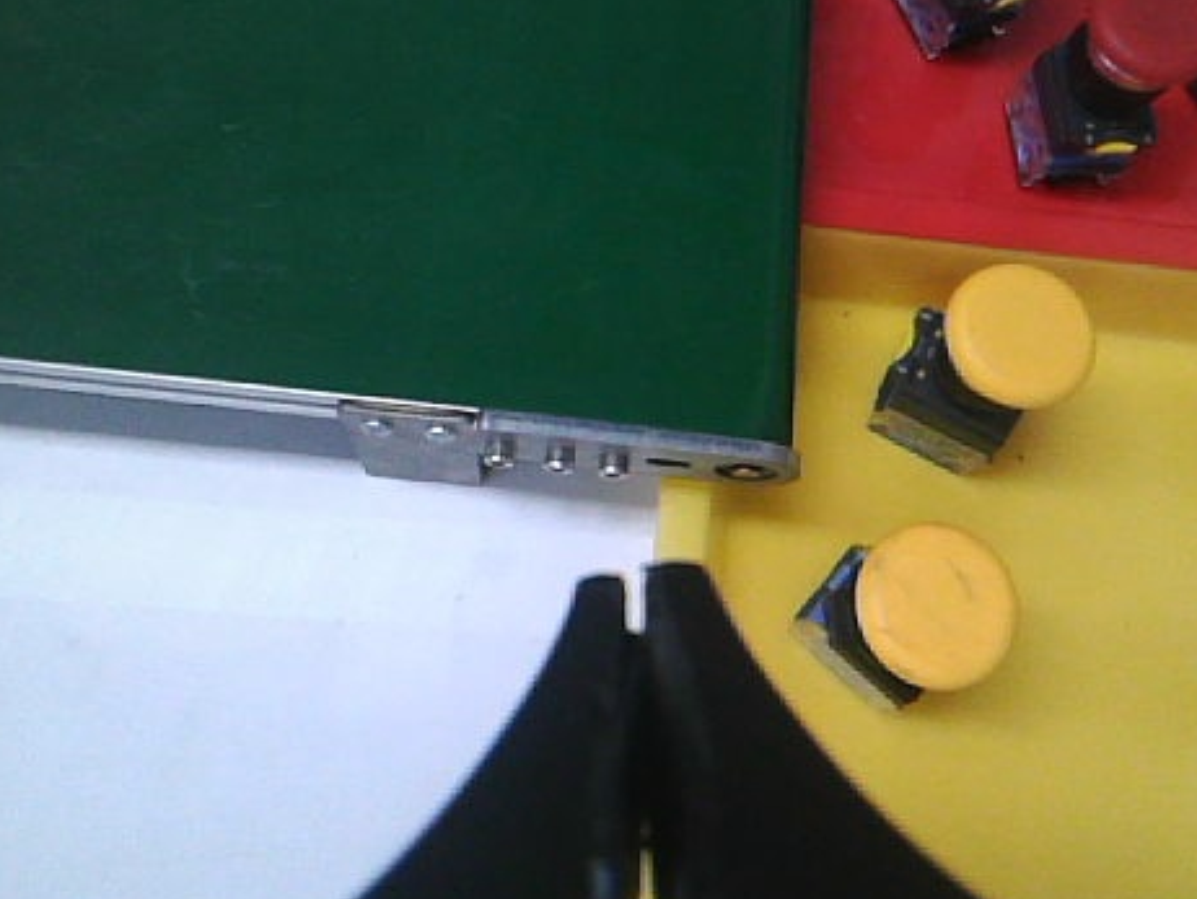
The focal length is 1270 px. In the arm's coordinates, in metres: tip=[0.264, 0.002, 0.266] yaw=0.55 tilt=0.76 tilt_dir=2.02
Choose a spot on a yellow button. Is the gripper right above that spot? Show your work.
Yellow button: at (1016, 327)
Going straight down, the gripper lands at: (575, 797)
Error right in the picture ~ 0.107 m
Error up in the picture ~ 0.106 m
Picture right, in the arm's axes = (cos(yaw), sin(yaw)) = (cos(0.55), sin(0.55)) = (0.853, 0.523)
Picture up, in the arm's axes = (-sin(yaw), cos(yaw)) = (-0.523, 0.853)
Move = error right * picture right + error up * picture up = 0.107 * (0.853, 0.523) + 0.106 * (-0.523, 0.853) = (0.036, 0.146) m
New position = tip + move = (0.264, 0.002) + (0.036, 0.146) = (0.300, 0.148) m
Distance to move = sqrt(0.036**2 + 0.146**2) = 0.150 m
Lined up (within 0.02 m)? 0.150 >= 0.02, so no
